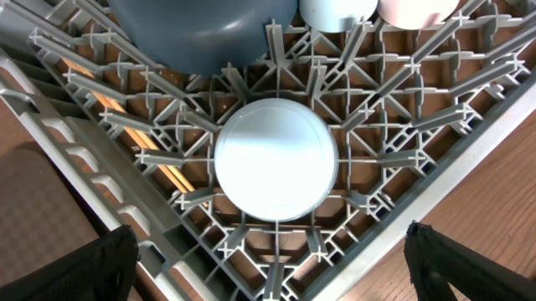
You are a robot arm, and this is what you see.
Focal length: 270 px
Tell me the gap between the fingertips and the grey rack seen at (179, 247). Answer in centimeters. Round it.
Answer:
20 centimeters from the fingertips.
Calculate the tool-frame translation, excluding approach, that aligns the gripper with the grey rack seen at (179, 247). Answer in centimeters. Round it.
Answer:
Move 9 centimeters left and 13 centimeters down.
